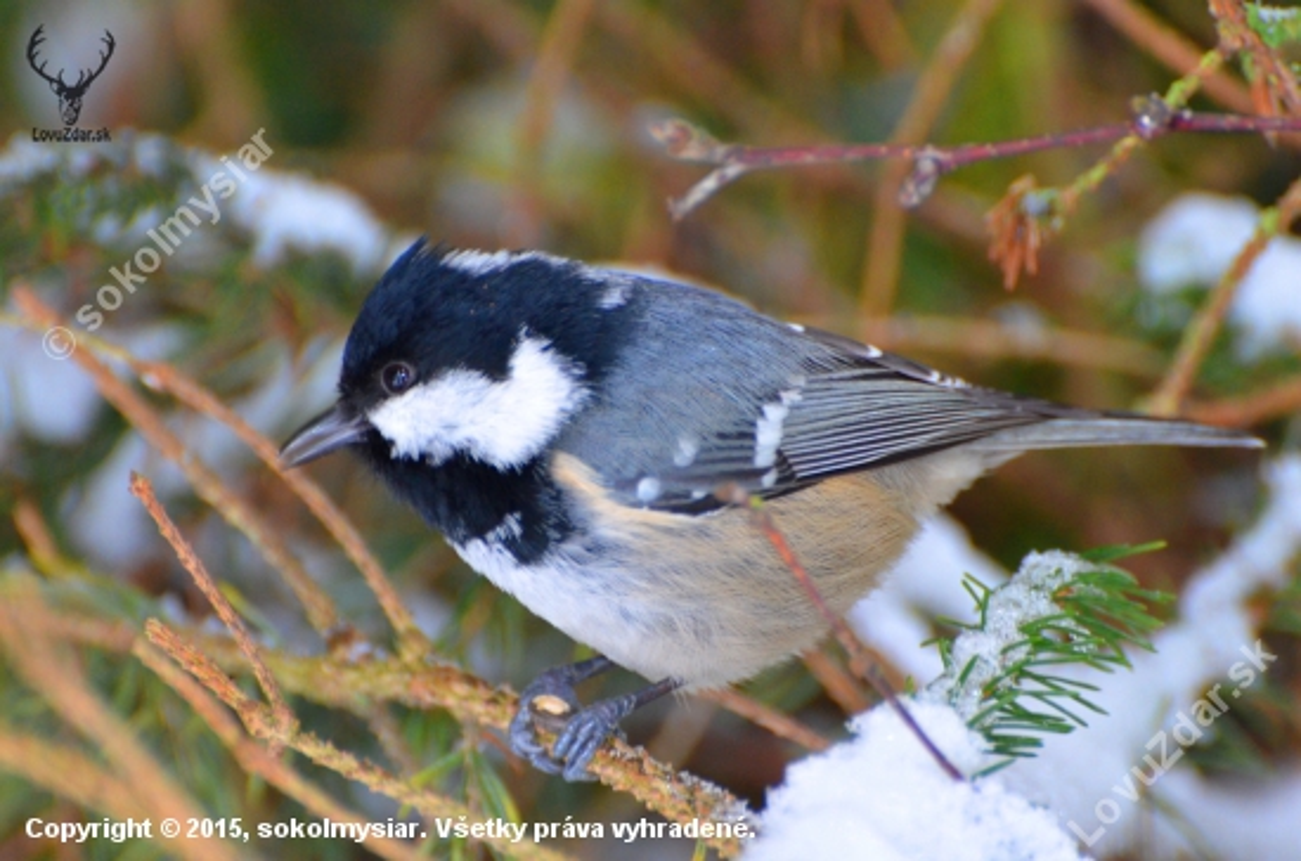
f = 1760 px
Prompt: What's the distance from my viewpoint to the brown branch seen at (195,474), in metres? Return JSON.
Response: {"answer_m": 0.182}

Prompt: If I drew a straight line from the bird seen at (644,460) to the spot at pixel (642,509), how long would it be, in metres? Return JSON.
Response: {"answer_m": 0.006}

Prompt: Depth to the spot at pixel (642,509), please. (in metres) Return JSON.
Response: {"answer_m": 0.193}

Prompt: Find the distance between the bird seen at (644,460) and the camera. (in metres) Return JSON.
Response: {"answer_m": 0.196}

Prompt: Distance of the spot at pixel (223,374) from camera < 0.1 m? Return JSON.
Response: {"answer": false}

